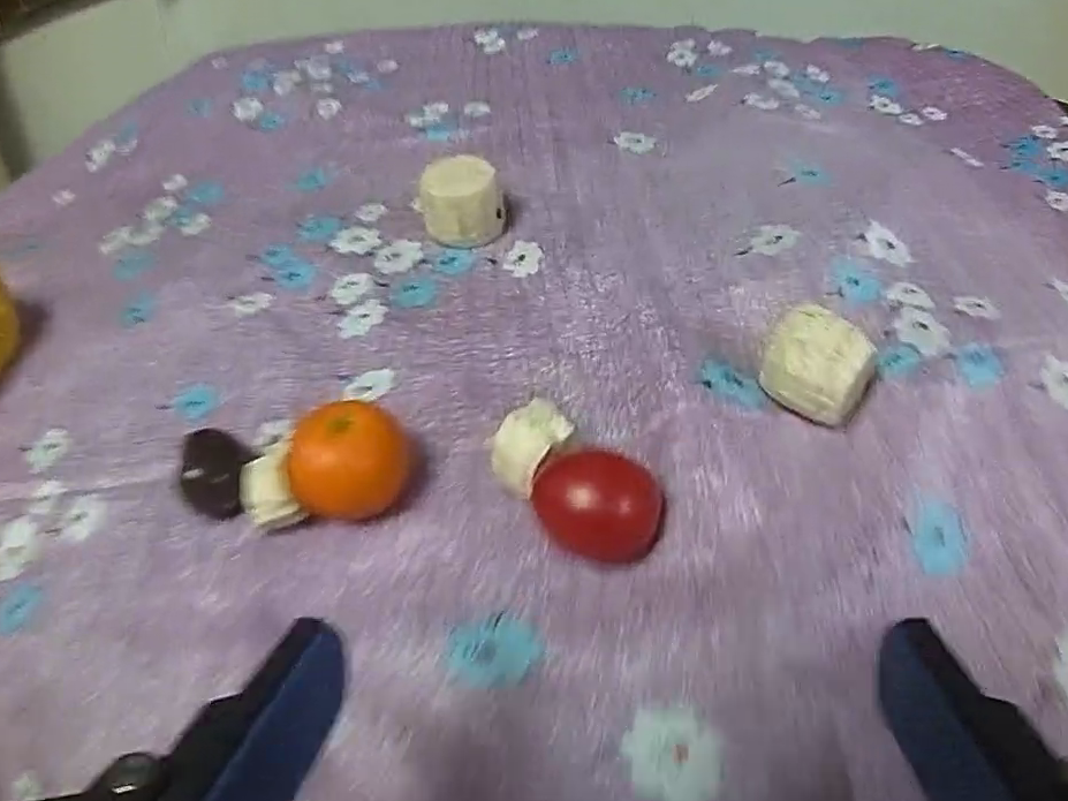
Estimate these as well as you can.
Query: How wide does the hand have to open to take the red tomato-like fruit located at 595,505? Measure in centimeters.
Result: 3.4 cm.
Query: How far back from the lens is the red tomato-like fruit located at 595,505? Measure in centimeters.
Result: 16.8 cm.
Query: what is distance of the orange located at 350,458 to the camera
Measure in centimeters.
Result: 17.7 cm.
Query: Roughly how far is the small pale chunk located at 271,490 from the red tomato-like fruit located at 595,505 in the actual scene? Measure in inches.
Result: 3.5 in.
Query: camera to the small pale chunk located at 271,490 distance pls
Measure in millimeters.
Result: 177 mm.
